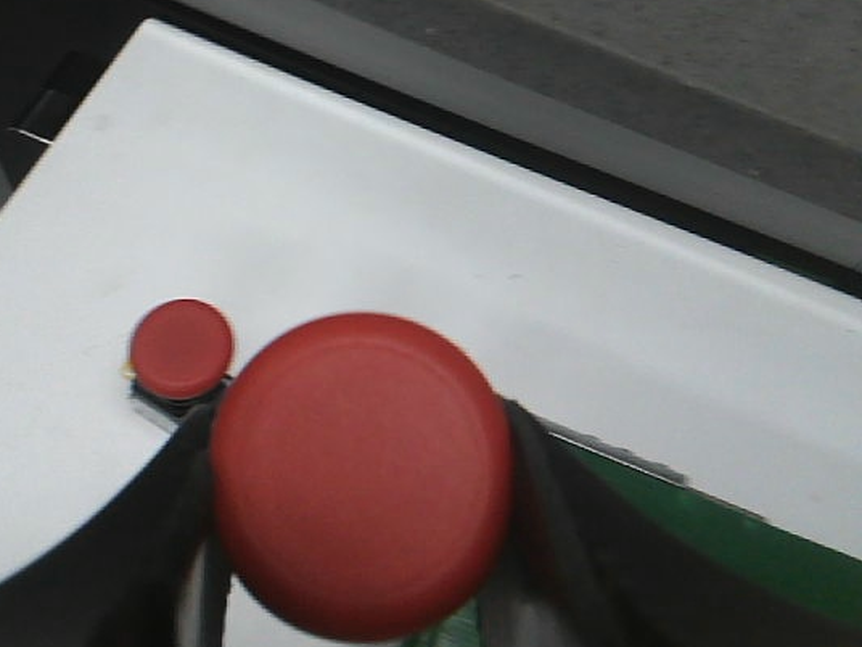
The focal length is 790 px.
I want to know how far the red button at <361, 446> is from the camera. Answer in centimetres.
10.2 cm
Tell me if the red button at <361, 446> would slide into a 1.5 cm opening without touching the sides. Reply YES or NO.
NO
